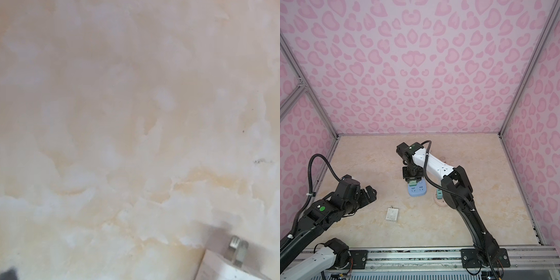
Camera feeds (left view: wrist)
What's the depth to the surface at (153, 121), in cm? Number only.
23.7
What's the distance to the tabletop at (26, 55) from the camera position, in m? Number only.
0.216
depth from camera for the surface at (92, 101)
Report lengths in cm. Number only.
22.6
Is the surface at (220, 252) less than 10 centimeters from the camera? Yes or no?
no
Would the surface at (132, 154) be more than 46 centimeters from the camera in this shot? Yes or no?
no
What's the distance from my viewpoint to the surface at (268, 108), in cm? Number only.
26.0
